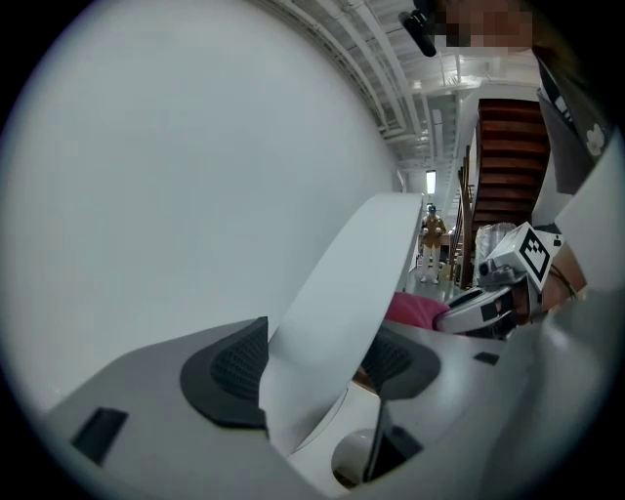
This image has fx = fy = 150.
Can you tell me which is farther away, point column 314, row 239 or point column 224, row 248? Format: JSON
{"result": "point column 314, row 239"}
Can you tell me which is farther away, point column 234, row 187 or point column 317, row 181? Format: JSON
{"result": "point column 317, row 181"}
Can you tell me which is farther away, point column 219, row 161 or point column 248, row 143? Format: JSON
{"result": "point column 248, row 143"}
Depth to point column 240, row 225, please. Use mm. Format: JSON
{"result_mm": 425}
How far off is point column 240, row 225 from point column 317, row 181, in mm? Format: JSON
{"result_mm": 436}
